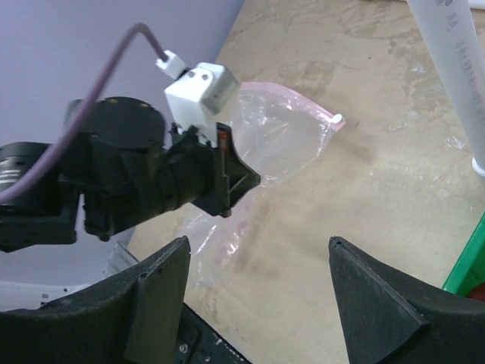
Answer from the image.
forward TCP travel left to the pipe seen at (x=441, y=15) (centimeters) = 9
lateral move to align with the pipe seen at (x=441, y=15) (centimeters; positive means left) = -9
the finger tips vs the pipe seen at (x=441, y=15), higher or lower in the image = lower
